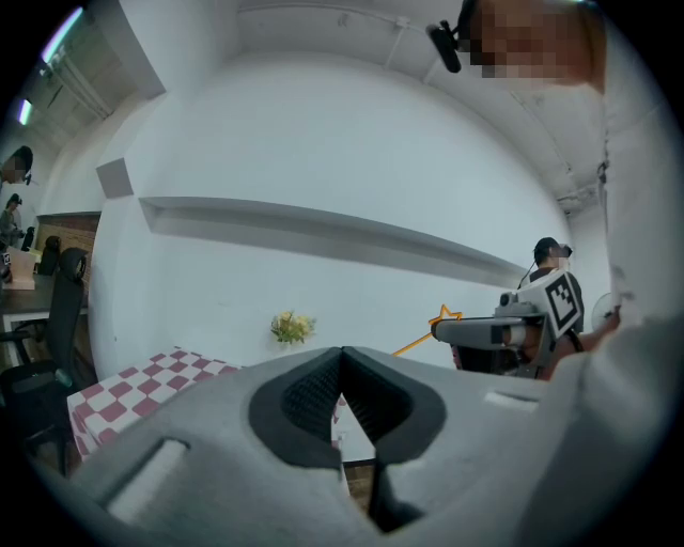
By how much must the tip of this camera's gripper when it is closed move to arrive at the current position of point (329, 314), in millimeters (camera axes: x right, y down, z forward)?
(-67, 147, 623)

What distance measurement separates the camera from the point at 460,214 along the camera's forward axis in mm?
717

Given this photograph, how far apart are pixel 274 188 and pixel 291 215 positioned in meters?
0.138

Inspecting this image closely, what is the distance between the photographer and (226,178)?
535 mm

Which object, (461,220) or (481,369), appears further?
(461,220)

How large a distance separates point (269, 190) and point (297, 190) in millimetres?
111

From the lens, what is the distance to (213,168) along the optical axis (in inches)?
20.74

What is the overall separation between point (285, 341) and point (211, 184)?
28.69 inches

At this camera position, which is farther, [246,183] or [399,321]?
[399,321]

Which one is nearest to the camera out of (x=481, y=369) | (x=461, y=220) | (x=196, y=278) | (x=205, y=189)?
(x=481, y=369)

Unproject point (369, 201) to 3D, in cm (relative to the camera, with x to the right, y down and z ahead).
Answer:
(11.0, -28.9, 62.7)

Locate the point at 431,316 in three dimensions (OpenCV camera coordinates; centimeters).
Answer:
(50.2, 25.6, 82.7)

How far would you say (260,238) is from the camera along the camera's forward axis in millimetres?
701

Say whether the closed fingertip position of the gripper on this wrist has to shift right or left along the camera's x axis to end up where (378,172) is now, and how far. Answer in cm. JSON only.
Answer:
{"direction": "right", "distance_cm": 15.5}

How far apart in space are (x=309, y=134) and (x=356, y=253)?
621 millimetres

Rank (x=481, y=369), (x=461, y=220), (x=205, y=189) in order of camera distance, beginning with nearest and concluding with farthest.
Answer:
(x=481, y=369), (x=205, y=189), (x=461, y=220)

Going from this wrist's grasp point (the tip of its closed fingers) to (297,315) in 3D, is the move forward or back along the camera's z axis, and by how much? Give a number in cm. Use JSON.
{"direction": "forward", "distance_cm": 59.7}

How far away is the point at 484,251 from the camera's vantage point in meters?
0.738

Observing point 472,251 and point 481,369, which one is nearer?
point 481,369

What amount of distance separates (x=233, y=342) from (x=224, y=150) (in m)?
0.904

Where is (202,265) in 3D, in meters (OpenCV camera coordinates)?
(-0.680, -0.030, 0.641)

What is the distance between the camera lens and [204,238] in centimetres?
65.0

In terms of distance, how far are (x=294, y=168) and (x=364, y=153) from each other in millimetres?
331

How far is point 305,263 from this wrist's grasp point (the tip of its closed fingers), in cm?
65.2

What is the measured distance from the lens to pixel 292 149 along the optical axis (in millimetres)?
592

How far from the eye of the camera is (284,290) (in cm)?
70.6

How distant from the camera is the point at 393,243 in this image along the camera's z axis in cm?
81.4
